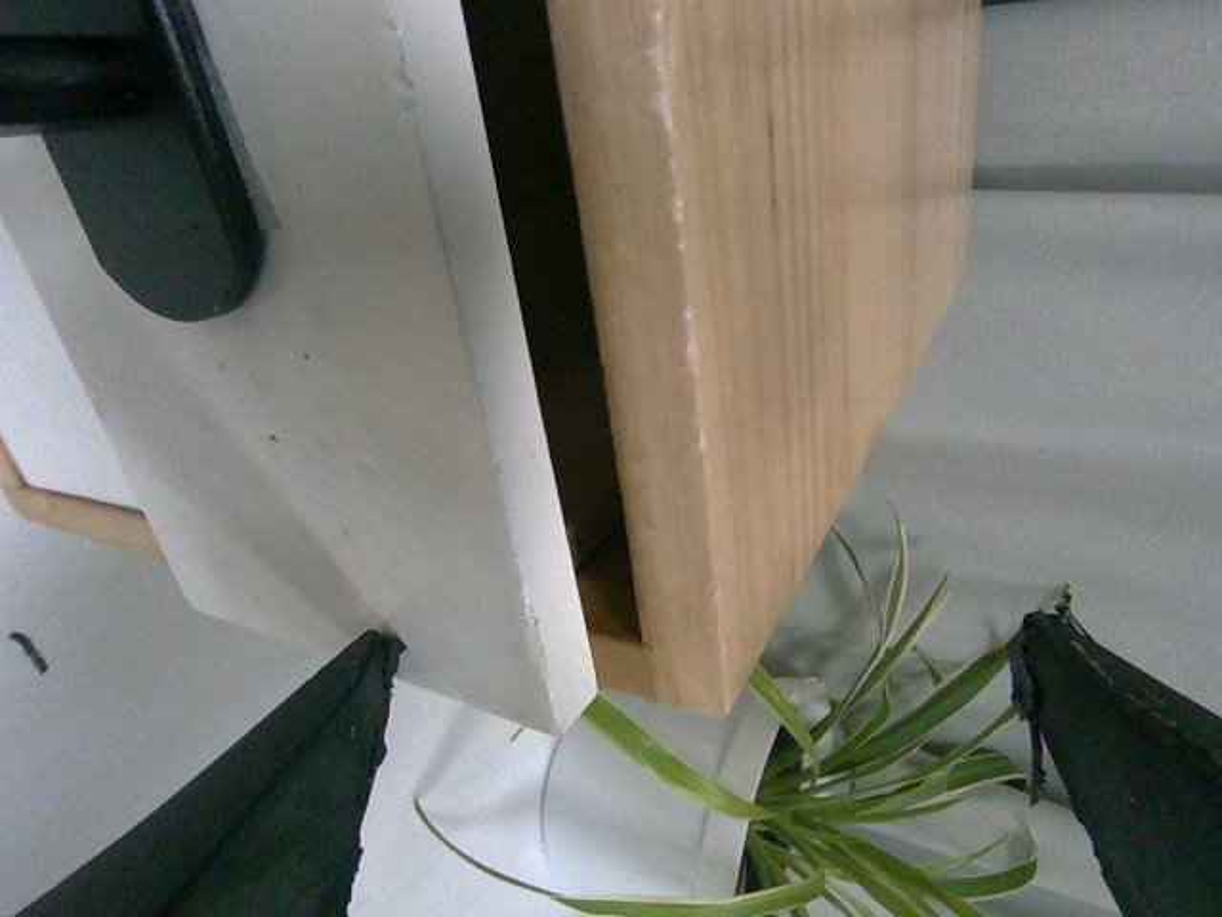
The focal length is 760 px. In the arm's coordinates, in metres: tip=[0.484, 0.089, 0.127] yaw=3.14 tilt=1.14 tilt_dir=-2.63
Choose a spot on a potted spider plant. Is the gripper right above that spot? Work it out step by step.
Potted spider plant: pixel (842, 820)
Going straight down, the gripper lands at: (671, 638)
Error right in the image ≈ 0.323 m
Error up in the image ≈ -0.187 m
Image right, in the arm's axes = (cos(yaw), sin(yaw)) = (cos(3.14), sin(3.14)) = (-1.000, 0.002)
Image up, in the arm's axes = (-sin(yaw), cos(yaw)) = (-0.002, -1.000)
Move = error right · image right + error up · image up = 0.323 · (-1.000, 0.002) + (-0.187) · (-0.002, -1.000) = (-0.323, 0.188) m
Goal = tip + move = (0.484, 0.089) + (-0.323, 0.188) = (0.161, 0.277) m
Distance to move = √((-0.323)² + 0.188²) = 0.374 m
Lined up (within 0.02 m)? 0.374 ≥ 0.02, so no
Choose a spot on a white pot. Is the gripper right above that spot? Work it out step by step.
White pot: pixel (621, 835)
Going straight down, the gripper lands at: (671, 638)
Error right in the image ≈ 0.257 m, ignoring height (the point only appears left of the landing spot because of the viewpoint)
Error up in the image ≈ -0.192 m
Image right, in the arm's axes = (cos(yaw), sin(yaw)) = (cos(3.14), sin(3.14)) = (-1.000, 0.002)
Image up, in the arm's axes = (-sin(yaw), cos(yaw)) = (-0.002, -1.000)
Move = error right · image right + error up · image up = 0.257 · (-1.000, 0.002) + (-0.192) · (-0.002, -1.000) = (-0.257, 0.193) m
Goal = tip + move = (0.484, 0.089) + (-0.257, 0.193) = (0.227, 0.282) m
Distance to move = √((-0.257)² + 0.193²) = 0.321 m
Lined up (within 0.02 m)? 0.321 ≥ 0.02, so no
